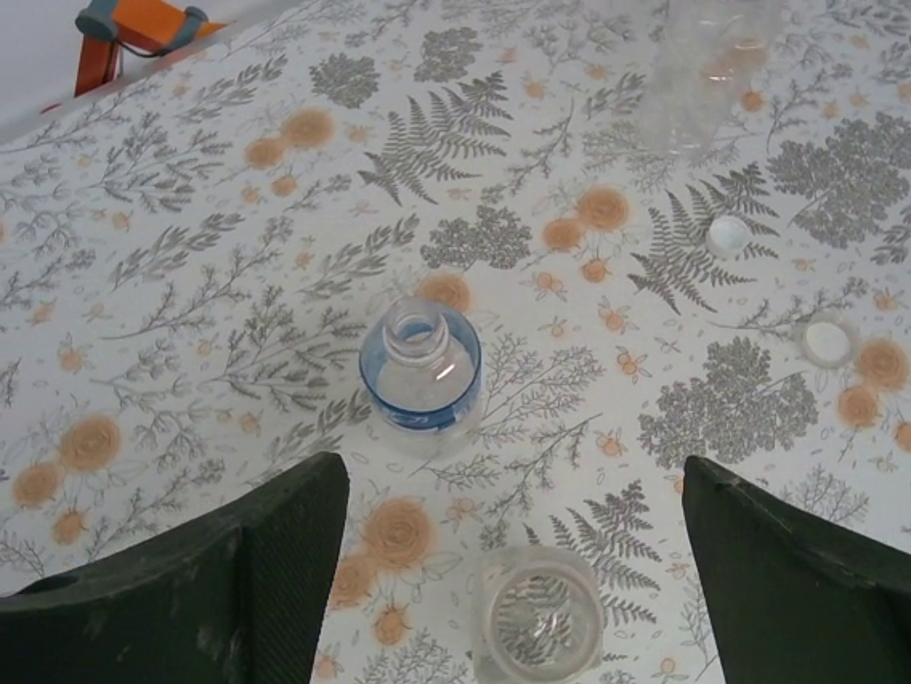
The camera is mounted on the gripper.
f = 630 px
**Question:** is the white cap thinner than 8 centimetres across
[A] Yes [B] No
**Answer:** [A]

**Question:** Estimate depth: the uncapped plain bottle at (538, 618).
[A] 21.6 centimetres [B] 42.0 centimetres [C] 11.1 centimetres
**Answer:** [A]

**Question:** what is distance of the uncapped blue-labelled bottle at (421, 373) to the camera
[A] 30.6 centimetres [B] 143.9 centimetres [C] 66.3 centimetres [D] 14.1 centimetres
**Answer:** [A]

